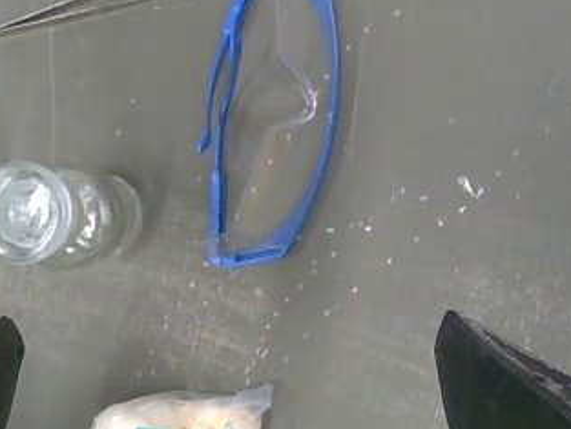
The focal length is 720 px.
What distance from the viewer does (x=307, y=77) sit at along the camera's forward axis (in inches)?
13.51

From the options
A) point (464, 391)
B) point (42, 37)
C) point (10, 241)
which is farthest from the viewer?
point (42, 37)

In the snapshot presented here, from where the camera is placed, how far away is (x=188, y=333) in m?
0.344

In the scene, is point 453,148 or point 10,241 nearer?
point 10,241

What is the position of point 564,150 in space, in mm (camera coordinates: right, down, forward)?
(126, -29, 332)

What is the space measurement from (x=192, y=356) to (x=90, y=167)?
10.6 centimetres

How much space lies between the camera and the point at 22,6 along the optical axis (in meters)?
0.357

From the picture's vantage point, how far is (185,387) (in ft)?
1.124

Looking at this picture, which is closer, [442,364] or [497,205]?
[442,364]

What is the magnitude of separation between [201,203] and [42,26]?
12.2cm

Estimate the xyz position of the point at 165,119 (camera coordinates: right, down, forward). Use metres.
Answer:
(-0.059, -0.046, 0.348)

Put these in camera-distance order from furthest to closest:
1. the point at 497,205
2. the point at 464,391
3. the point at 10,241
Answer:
the point at 497,205 → the point at 10,241 → the point at 464,391

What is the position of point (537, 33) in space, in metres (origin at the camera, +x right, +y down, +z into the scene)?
(0.115, -0.082, 0.335)

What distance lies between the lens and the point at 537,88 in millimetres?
334

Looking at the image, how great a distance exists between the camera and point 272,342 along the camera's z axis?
0.340 metres

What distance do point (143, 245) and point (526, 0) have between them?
21.3cm

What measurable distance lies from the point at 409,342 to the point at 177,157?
0.461 feet

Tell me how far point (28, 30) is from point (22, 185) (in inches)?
5.10

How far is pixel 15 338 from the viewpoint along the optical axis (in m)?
0.147

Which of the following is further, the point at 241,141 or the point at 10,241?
the point at 241,141

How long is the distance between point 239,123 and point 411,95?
82 millimetres

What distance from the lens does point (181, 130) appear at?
347 millimetres

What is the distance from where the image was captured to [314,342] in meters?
0.338
